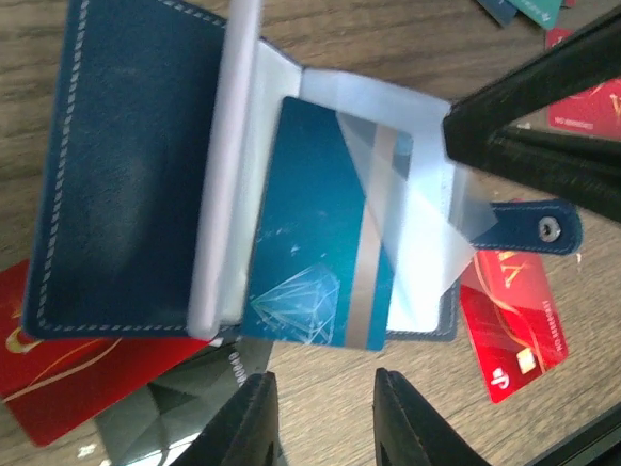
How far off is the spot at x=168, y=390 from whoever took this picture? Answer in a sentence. The camera is separated from the spot at x=168, y=390 by 14.3 centimetres.
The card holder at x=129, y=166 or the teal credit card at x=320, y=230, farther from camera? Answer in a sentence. Measured from the camera, the farther of the card holder at x=129, y=166 and the teal credit card at x=320, y=230 is the teal credit card.
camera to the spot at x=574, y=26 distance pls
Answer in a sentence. The spot at x=574, y=26 has a depth from the camera of 22.0 centimetres.
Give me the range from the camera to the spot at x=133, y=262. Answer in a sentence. The distance from the camera to the spot at x=133, y=262 is 11.9 centimetres.
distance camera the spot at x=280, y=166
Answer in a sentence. Measured from the camera, the spot at x=280, y=166 is 14.6 centimetres away.
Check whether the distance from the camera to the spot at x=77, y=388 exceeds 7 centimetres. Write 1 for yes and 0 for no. 1
